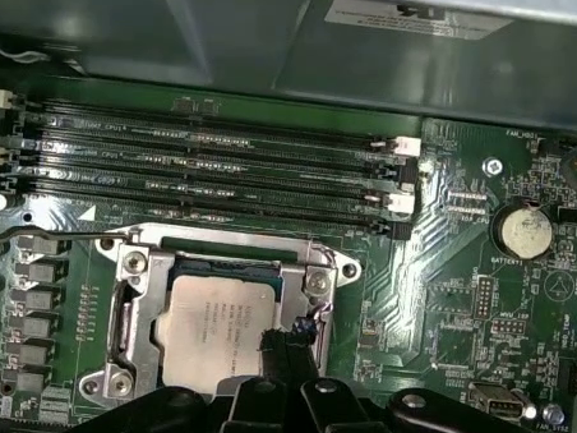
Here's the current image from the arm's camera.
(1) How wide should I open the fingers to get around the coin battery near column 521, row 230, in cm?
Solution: 2.2 cm
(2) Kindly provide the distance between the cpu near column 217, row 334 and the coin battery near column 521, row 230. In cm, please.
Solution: 12.4 cm
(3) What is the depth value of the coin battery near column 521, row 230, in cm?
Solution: 19.5 cm
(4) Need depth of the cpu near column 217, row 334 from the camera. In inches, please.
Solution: 7.4 in
